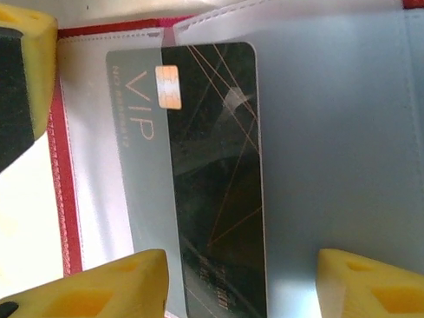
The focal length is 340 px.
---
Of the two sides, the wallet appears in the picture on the left.
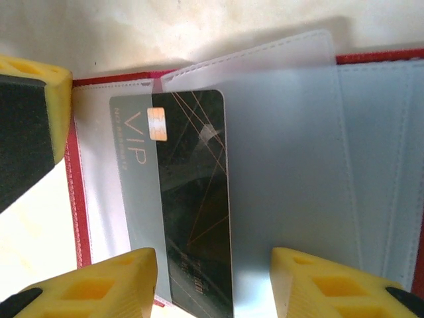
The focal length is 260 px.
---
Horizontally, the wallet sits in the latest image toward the left.
